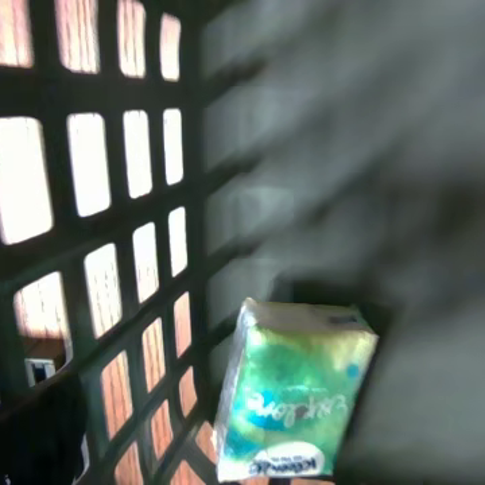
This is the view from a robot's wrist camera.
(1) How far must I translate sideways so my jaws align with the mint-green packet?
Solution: 0.3 cm right.
